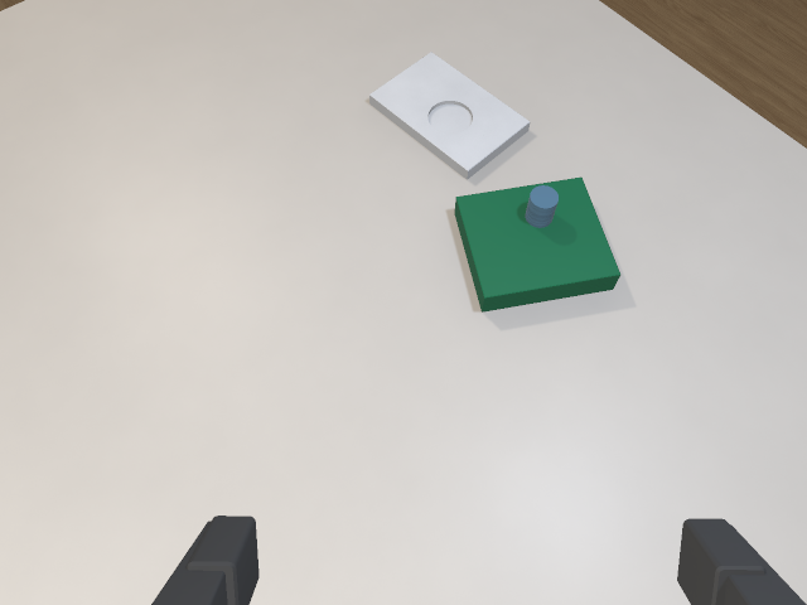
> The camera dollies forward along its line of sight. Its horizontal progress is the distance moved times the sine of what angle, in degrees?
29 degrees
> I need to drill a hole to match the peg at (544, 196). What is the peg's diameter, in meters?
0.018 metres
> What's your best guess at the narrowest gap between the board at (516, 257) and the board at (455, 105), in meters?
0.027 metres
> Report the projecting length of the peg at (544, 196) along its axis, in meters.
0.021 metres
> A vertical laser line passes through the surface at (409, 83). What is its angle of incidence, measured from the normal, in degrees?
0 degrees
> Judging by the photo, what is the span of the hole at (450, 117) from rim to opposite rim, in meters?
0.033 metres
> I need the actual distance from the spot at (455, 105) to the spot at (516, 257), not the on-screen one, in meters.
0.146 metres
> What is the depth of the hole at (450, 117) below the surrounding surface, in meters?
0.003 metres
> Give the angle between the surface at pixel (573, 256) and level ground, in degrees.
0 degrees
